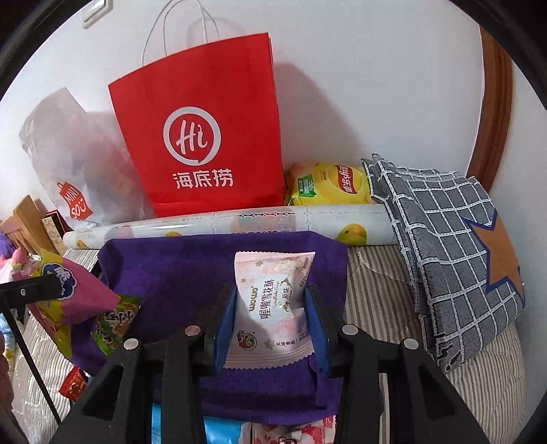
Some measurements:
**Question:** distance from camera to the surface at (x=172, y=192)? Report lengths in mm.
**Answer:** approx. 300 millimeters

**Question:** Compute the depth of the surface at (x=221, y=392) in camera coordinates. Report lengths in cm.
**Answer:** approx. 15.4 centimeters

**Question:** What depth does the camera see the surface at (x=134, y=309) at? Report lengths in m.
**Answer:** approx. 0.207 meters

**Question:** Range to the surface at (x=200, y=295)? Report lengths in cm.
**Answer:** approx. 23.6 centimeters

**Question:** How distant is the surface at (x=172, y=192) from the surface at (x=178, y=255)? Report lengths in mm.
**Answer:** approx. 102 millimeters

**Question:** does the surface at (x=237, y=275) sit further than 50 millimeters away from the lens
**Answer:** yes

